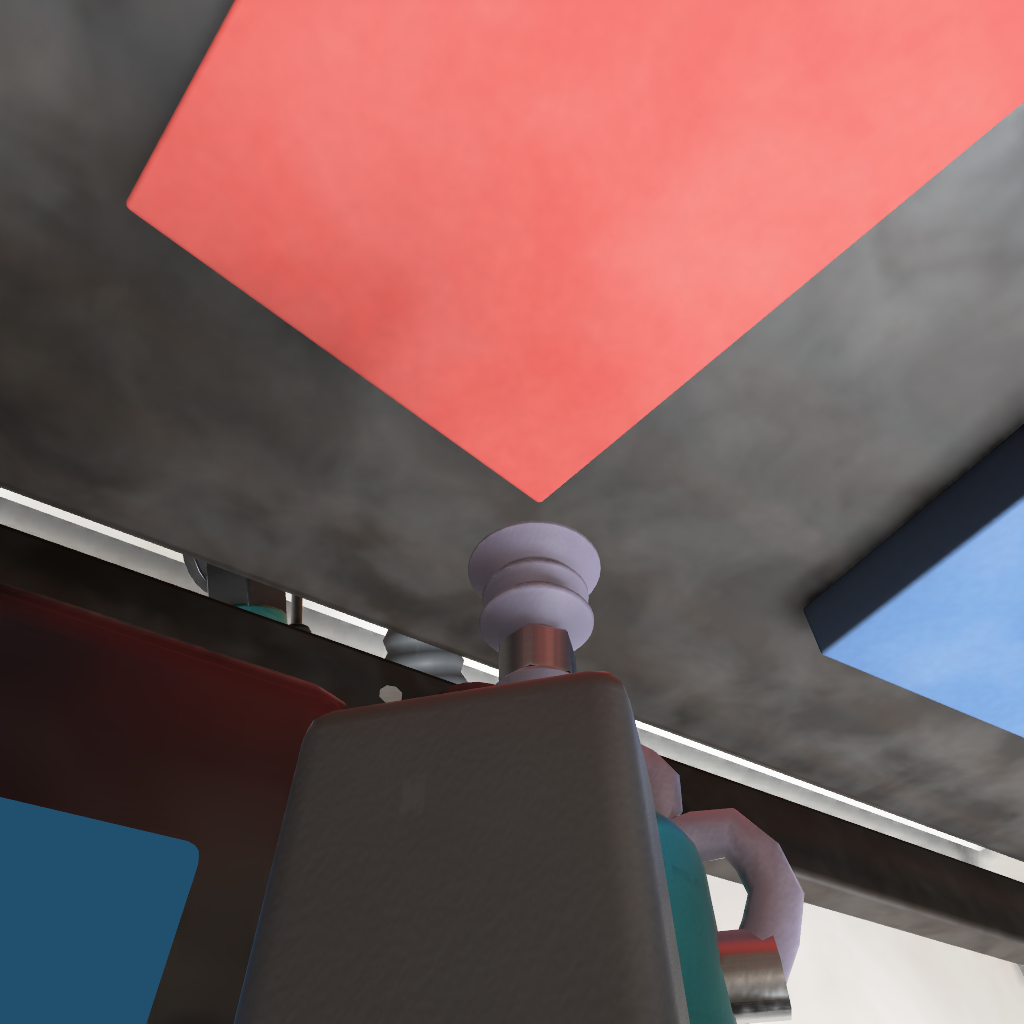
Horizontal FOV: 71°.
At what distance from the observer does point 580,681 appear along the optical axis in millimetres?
65

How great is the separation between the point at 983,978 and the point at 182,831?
2305 mm

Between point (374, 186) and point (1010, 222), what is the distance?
19.5 centimetres

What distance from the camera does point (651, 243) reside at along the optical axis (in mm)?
205

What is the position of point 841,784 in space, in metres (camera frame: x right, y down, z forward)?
(0.202, 0.167, 0.440)

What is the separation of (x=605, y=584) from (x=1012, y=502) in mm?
159

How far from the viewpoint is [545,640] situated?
0.115 m

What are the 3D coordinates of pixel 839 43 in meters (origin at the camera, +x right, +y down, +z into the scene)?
(0.080, -0.114, 0.174)

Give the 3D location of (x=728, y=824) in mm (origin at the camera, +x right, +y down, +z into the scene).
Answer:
(27, 39, 89)

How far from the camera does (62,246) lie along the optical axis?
0.227 meters

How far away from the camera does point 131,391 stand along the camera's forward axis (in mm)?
260

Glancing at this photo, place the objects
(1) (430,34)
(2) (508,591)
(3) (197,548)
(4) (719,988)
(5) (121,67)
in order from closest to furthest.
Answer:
1. (4) (719,988)
2. (2) (508,591)
3. (1) (430,34)
4. (5) (121,67)
5. (3) (197,548)

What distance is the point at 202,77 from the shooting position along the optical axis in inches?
7.01

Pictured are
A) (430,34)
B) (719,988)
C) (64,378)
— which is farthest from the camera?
(64,378)

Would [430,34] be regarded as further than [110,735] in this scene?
Yes

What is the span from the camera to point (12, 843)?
9.0cm

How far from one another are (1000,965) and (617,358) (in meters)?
2.331

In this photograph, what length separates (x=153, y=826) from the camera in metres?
0.115

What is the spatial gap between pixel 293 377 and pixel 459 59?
12.2cm

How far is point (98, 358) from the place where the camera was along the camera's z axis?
252 mm

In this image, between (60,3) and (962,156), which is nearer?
(60,3)

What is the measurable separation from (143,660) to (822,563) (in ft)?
0.909

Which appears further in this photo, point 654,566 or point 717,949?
point 654,566
